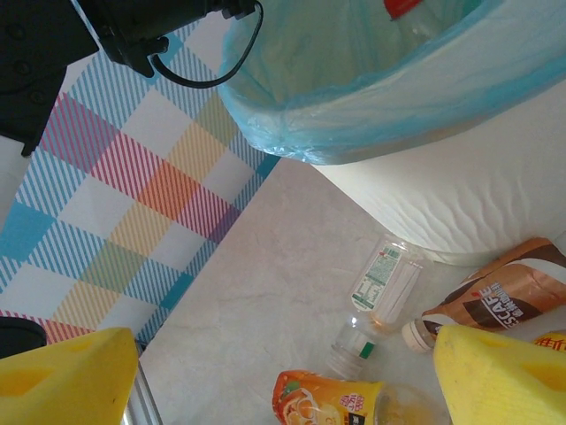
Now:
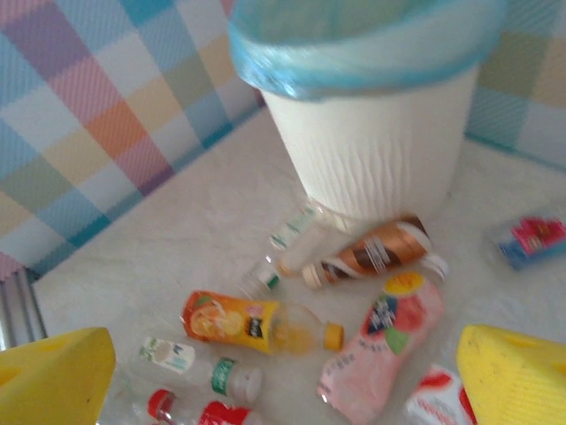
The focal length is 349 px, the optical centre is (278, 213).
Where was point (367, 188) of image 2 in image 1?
[464, 226]
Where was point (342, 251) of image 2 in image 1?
[449, 305]
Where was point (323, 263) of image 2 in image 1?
[425, 322]
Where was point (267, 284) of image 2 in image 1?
[360, 354]
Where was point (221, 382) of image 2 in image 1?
out of view
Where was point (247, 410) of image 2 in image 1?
out of view
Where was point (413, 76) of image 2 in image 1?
[507, 89]
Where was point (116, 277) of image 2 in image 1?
[205, 346]
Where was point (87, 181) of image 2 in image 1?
[158, 248]
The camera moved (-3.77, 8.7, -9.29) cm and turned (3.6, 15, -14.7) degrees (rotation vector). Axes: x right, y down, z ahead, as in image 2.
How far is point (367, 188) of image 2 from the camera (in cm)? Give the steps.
Match in image 1: (464, 226)
Lens distortion: small
Without the rotation = (464, 226) rotated by (-3.6, -15, 14.7) degrees = (350, 278)
Disparity in y = 278 − 188 = 90 px
Pixels from centre = 278 − 213 = 65 px
Depth = (focal length × move down − pixels from centre × move ahead) ÷ disparity = (349 × 8.7 − 65 × (-9.29)) ÷ 90 = (3036.3 − (-603.85)) ÷ 90 = 3640.15 ÷ 90 = 40.4 cm
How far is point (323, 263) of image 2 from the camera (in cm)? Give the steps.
Match in image 1: (425, 322)
Lens distortion: small
Without the rotation = (425, 322) rotated by (-3.6, -15, 14.7) degrees = (296, 360)
Disparity in y = 360 − 263 = 97 px
Pixels from centre = 360 − 213 = 147 px
Depth = (focal length × move down − pixels from centre × move ahead) ÷ disparity = (349 × 8.7 − 147 × (-9.29)) ÷ 97 = (3036.3 − (-1365.63)) ÷ 97 = 4401.93 ÷ 97 = 45.4 cm
